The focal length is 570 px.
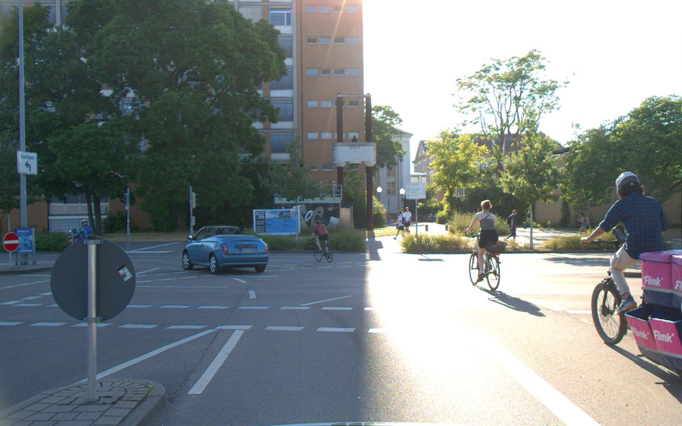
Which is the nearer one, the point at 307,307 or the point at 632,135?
the point at 307,307

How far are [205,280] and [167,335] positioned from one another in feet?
25.1

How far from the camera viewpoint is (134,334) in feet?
23.7

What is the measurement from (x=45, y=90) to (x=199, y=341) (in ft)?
126

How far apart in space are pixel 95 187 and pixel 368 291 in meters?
33.6

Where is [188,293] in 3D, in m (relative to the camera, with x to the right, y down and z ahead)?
(-3.26, 1.65, 11.85)

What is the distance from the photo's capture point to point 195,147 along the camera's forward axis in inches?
1648

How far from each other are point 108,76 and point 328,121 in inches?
1324

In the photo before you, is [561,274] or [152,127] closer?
[561,274]

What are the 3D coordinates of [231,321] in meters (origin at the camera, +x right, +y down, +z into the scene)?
(-1.64, 1.52, 8.17)

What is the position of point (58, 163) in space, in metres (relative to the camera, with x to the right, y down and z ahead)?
(-18.49, -2.83, 36.77)

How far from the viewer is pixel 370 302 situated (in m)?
9.90

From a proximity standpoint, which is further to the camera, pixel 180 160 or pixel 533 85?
pixel 533 85

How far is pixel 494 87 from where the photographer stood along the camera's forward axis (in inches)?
2299

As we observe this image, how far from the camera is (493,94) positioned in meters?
58.7

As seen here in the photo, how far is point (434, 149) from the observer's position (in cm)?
6791

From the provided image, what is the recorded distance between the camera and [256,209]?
4833 centimetres

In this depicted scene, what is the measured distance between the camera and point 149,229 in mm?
53890

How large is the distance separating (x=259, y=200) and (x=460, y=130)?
73.9 ft

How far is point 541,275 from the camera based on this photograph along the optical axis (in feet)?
48.1

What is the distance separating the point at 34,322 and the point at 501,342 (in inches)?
262

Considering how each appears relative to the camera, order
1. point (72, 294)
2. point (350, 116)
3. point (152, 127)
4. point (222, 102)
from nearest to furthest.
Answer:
1. point (72, 294)
2. point (152, 127)
3. point (222, 102)
4. point (350, 116)

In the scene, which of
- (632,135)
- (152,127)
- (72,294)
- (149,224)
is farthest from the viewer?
(149,224)
